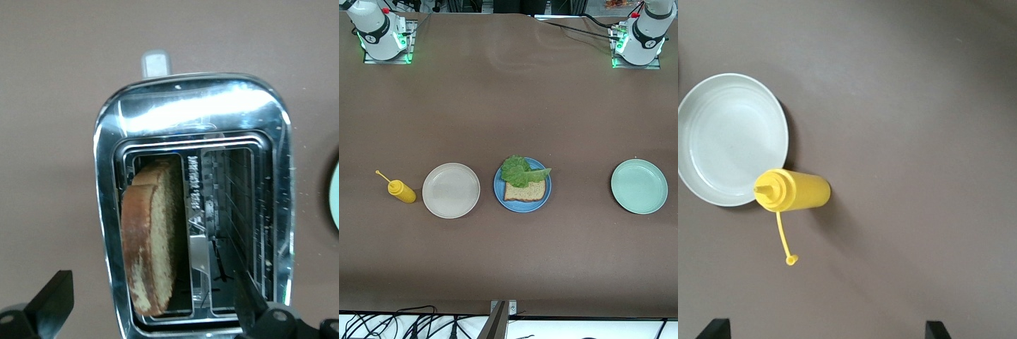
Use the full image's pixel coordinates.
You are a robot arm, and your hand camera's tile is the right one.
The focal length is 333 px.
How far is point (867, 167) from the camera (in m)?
0.476
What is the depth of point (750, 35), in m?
0.507
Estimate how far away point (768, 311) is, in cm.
52.4
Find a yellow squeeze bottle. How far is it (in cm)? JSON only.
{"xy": [795, 189], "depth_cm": 37.1}
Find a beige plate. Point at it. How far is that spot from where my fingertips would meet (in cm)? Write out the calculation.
Where the fingertips would meet: at (830, 328), depth: about 16.4 cm
Beige plate: at (730, 138), depth: about 51.8 cm
Ahead = object depth - fingertip depth = 51.8 - 16.4 = 35.4 cm
Right of the fingertips: about -18.1 cm
Down from the fingertips: about -16.7 cm
Distance = sqrt(ahead^2 + right^2 + down^2) = sqrt(35.4^2 + (-18.1)^2 + (-16.7)^2) = 43.1 cm
